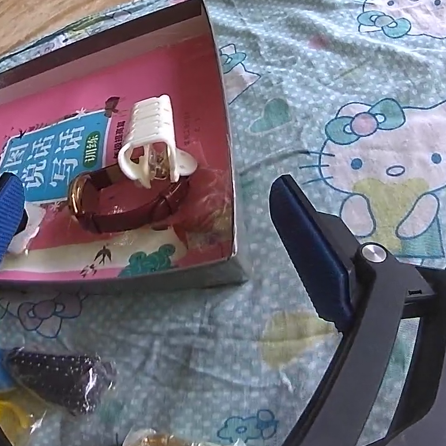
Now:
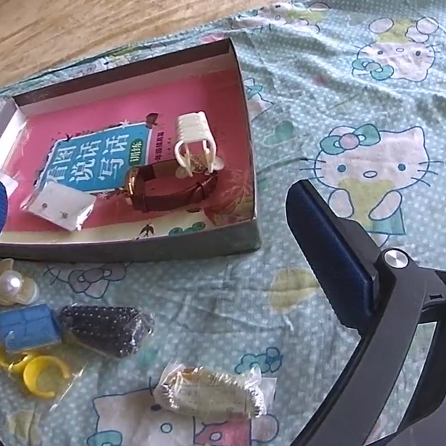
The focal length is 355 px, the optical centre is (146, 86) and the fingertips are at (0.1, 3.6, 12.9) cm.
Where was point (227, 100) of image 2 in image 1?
[201, 75]
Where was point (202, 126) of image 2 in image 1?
[160, 118]
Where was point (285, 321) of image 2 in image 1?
[281, 378]
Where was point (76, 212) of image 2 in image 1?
[23, 229]
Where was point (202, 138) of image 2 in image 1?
[156, 138]
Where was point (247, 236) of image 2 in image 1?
[229, 264]
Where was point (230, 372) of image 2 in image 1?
[211, 437]
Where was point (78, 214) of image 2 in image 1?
[26, 232]
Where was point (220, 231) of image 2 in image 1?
[192, 258]
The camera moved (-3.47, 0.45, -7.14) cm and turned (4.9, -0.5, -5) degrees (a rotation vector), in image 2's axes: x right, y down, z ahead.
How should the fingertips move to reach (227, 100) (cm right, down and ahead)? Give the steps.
Match in image 1: (201, 75)
Lens distortion: small
Without the rotation = (201, 75) rotated by (-4.9, 0.5, 5) degrees = (204, 110)
Shift in x = 204 − 227 = -23 px
Pixels from centre = 204 − 146 = 58 px
Depth = (focal length × move right − pixels from centre × move ahead) / shift = (355 × (-3.47) − 58 × (-7.14)) / (-23) = (-1231.85 − (-414.12)) / (-23) = -817.73 / (-23) = 35.6 cm
Right of the camera ≈ 8.3 cm
Down from the camera ≈ 1.5 cm
Offset = (right, down, depth) − fingertips = (8.3, 1.5, 35.6) − (0.1, 3.6, 12.9) = (8.2, -2.1, 22.7) cm
Between the fingers? no
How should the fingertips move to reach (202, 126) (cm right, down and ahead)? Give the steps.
Match in image 1: (160, 118)
Lens distortion: small
Without the rotation = (160, 118) rotated by (-4.9, 0.5, 5) degrees = (159, 150)
Shift in x = 159 − 202 = -43 px
Pixels from centre = 159 − 146 = 13 px
Depth = (focal length × move right − pixels from centre × move ahead) / shift = (355 × (-3.47) − 13 × (-7.14)) / (-43) = (-1231.85 − (-92.82)) / (-43) = -1139.03 / (-43) = 26.5 cm
Right of the camera = (x − centre x) × depth / focal length = (202 − 146) × 26.5 / 355 = 4.2 cm
Down from the camera = (y − centre y) × depth / focal length = (126 − 86) × 26.5 / 355 = 3.0 cm
Offset = (right, down, depth) − fingertips = (4.2, 3.0, 26.5) − (0.1, 3.6, 12.9) = (4.1, -0.6, 13.6) cm
Between the fingers? no
